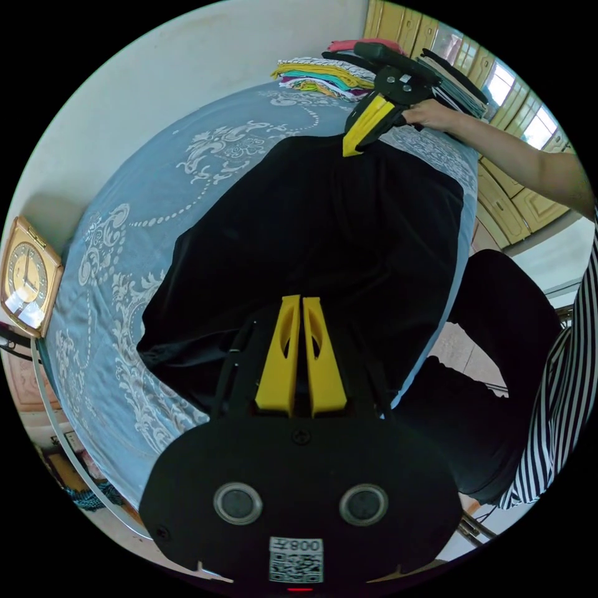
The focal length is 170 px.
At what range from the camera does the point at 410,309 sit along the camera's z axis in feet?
0.588

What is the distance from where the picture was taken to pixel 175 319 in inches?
6.99

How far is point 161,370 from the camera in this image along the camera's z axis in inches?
6.16

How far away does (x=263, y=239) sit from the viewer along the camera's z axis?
0.199 m

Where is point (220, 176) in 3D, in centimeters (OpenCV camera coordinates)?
(-14.5, -22.6, 24.3)

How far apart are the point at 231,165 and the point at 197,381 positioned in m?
0.355

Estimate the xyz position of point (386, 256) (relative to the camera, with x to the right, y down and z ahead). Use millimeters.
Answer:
(104, -58, 197)

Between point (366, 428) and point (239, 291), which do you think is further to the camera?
point (239, 291)

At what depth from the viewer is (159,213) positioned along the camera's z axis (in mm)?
228

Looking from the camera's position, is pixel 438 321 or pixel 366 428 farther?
pixel 438 321

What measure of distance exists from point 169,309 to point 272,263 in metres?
0.141

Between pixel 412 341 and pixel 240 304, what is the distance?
20.3 centimetres

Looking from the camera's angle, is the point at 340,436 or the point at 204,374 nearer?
the point at 340,436

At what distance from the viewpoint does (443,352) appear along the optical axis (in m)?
0.689

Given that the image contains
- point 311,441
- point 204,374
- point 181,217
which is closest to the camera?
point 311,441

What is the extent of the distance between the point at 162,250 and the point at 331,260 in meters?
0.258

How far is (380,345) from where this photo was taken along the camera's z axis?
174 millimetres

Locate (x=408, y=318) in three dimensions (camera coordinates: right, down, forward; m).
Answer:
(0.121, 0.017, 0.177)

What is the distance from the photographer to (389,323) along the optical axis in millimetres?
179

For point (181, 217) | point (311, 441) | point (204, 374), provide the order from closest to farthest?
point (311, 441), point (204, 374), point (181, 217)

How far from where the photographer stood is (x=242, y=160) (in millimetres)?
251

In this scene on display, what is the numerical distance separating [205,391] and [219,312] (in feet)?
0.306

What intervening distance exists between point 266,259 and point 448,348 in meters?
0.978
